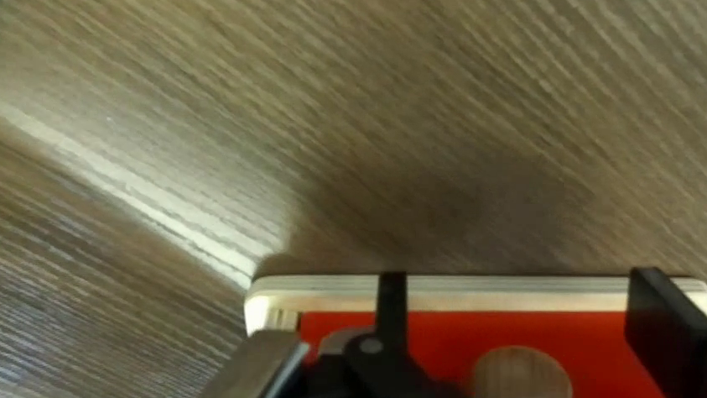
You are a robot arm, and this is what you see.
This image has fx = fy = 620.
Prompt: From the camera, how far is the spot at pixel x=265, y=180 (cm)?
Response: About 18.5 cm

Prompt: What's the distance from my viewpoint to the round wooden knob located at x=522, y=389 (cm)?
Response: About 16.1 cm

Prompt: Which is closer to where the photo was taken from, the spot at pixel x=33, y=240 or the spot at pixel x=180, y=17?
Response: The spot at pixel x=180, y=17

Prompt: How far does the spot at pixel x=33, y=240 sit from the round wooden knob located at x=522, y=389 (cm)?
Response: About 15.4 cm

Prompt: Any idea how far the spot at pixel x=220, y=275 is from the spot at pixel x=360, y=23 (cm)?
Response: About 9.3 cm

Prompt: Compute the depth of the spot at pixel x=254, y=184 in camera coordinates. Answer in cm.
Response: About 18.6 cm

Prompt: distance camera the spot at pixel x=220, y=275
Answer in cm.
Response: About 20.4 cm

